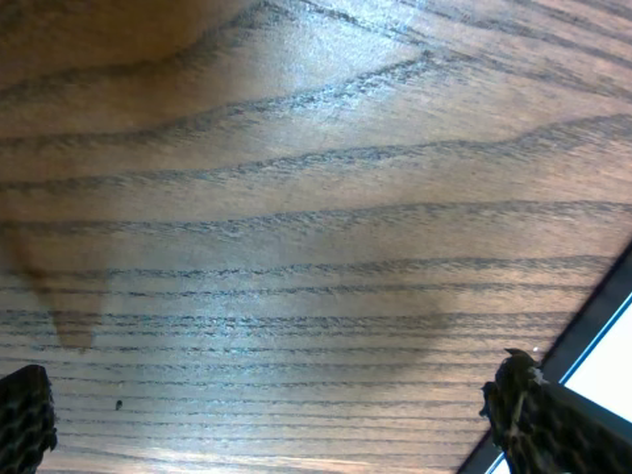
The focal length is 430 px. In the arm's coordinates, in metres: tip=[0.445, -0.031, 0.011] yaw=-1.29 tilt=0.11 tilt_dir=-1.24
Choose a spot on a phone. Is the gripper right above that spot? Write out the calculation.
Phone: pixel (611, 356)
Spot straight below the gripper: (249, 337)
Gap right in the picture ≈ 0.106 m
Gap up in the picture ≈ -0.013 m
Picture right, in the arm's axes = (cos(yaw), sin(yaw)) = (cos(-1.29), sin(-1.29)) = (0.277, -0.961)
Picture up, in the arm's axes = (-sin(yaw), cos(yaw)) = (0.961, 0.277)
Move = gap right × picture right + gap up × picture up = 0.106 × (0.277, -0.961) + (-0.013) × (0.961, 0.277) = (0.017, -0.105) m
New position = tip + move = (0.445, -0.031) + (0.017, -0.105) = (0.462, -0.136) m
Length of the move = √(0.017² + (-0.105)²) = 0.106 m
Lined up (within 0.02 m)? 0.106 ≥ 0.02, so no
